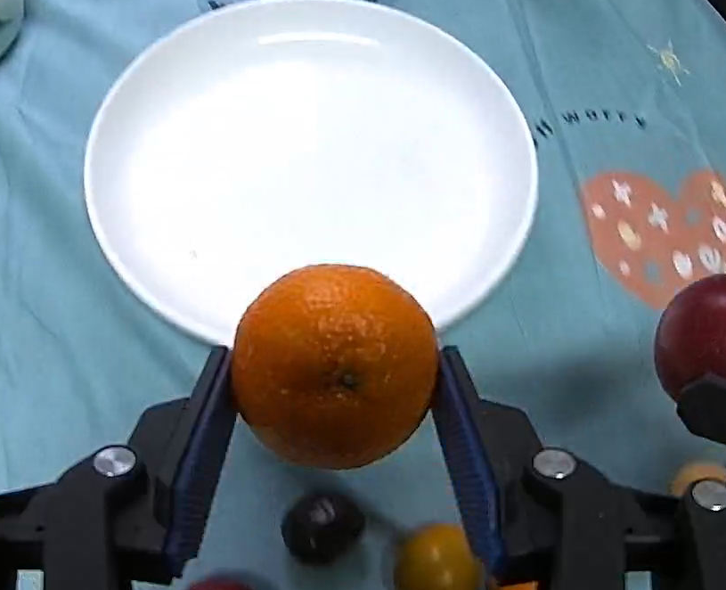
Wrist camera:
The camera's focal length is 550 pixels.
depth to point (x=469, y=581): 20.7 cm.
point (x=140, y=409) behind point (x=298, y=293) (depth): 13.5 cm.
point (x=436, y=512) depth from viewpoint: 24.5 cm.
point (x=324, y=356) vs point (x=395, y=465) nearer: Point (x=324, y=356).
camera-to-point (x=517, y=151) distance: 30.1 cm.
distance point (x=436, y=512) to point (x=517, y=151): 20.1 cm.
